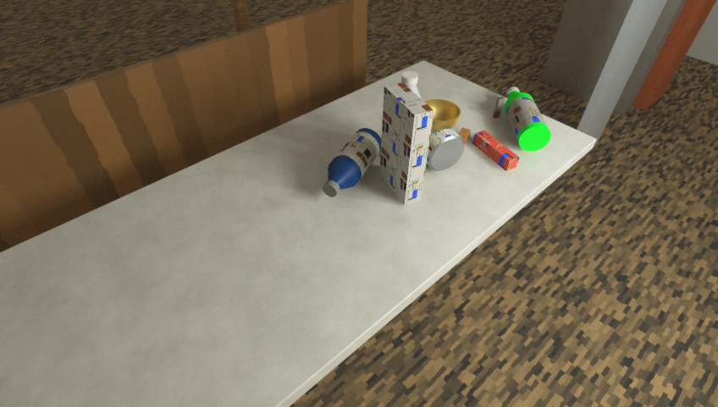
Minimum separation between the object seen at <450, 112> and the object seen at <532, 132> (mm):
114 mm
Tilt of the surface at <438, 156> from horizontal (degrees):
90°
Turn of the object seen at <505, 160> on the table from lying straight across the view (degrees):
62°
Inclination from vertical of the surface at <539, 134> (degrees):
0°
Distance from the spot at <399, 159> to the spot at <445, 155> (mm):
134 mm
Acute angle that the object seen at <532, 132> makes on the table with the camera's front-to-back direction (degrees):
1°
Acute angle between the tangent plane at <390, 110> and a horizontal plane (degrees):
90°
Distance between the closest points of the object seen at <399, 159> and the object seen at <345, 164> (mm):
18 mm
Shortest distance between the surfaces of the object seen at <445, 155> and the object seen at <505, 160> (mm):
70 mm
